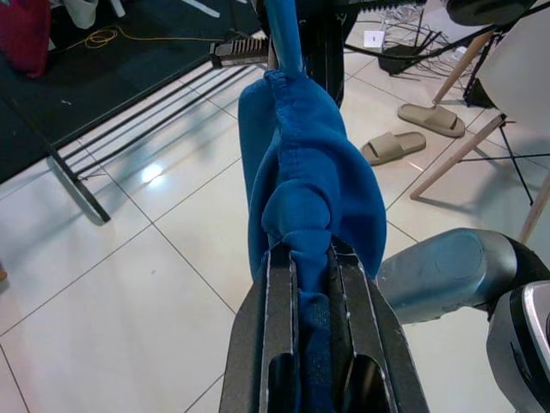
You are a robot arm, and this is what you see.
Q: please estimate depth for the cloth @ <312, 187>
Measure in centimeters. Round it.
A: 10
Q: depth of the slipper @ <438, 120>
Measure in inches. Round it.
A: 52
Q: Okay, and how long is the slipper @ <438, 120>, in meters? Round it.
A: 0.24
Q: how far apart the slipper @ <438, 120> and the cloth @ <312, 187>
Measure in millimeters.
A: 1384
